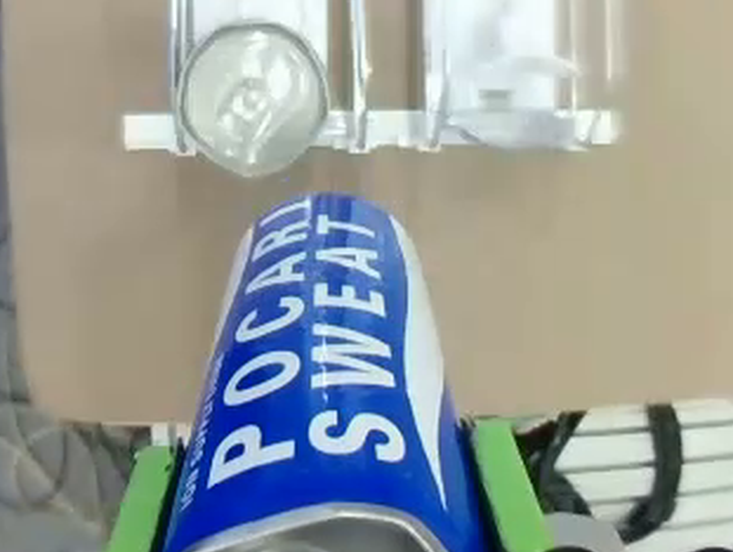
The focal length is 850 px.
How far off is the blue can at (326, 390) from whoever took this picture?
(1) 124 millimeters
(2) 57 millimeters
1

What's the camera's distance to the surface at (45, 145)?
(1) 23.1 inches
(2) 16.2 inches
2

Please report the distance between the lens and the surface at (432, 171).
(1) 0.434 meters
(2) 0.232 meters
1

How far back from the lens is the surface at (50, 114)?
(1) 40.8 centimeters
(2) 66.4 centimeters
1

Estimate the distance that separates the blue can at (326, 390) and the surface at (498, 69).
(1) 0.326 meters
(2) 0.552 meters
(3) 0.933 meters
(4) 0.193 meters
1

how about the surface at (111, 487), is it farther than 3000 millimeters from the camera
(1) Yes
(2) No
2

